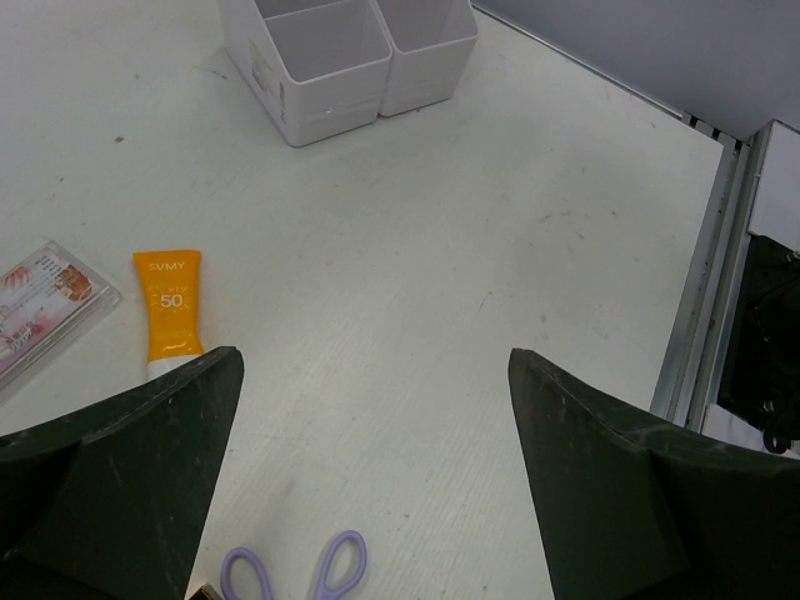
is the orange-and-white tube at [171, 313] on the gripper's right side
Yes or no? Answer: No.
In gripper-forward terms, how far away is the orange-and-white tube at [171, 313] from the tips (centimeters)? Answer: 11.9 centimeters or so.
